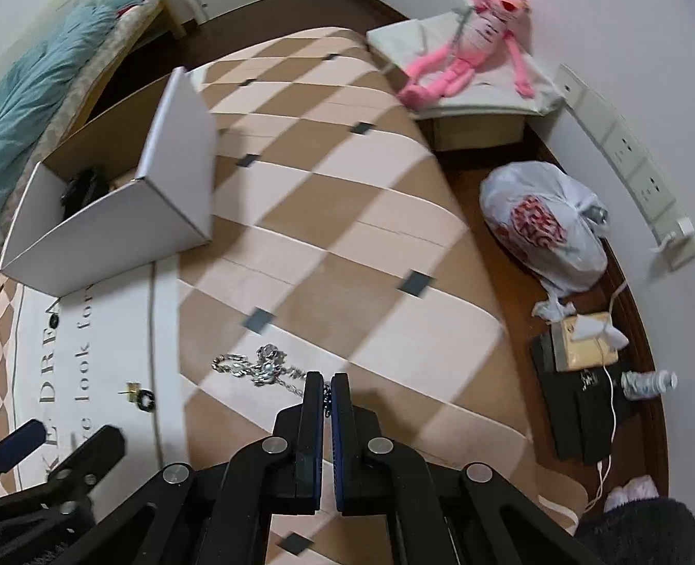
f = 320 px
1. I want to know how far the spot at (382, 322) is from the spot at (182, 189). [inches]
Somewhere around 5.1 inches.
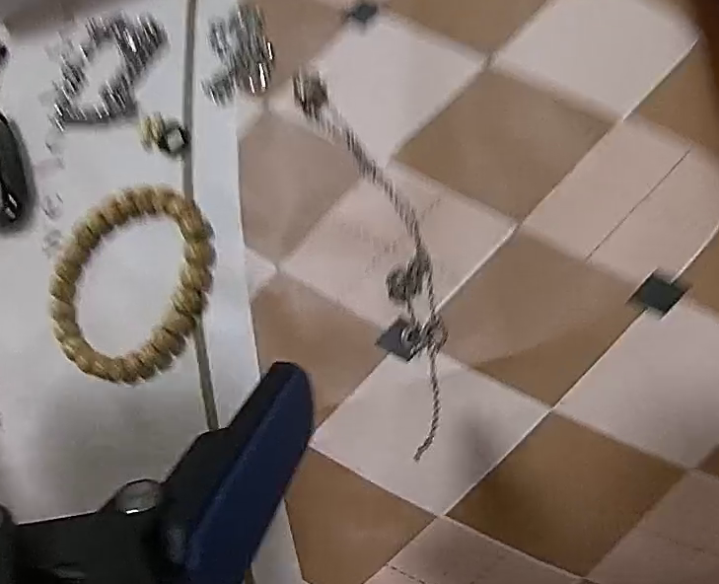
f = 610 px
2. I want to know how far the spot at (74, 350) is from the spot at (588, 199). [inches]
Somewhere around 8.1 inches.
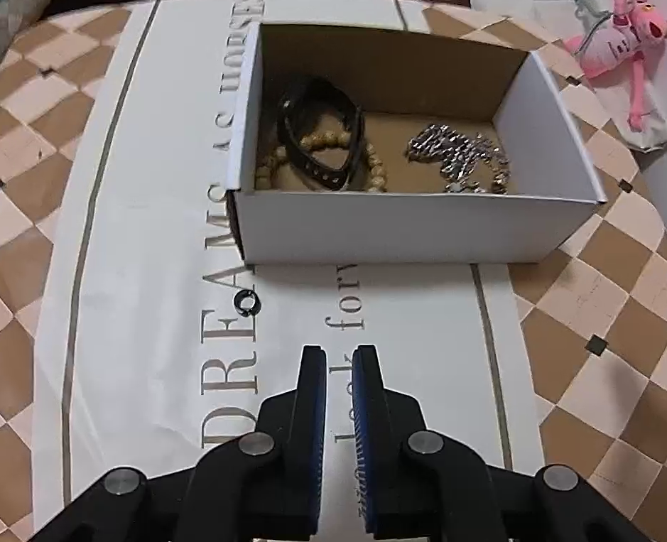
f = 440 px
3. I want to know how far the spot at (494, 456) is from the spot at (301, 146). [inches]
Somewhere around 7.7 inches.
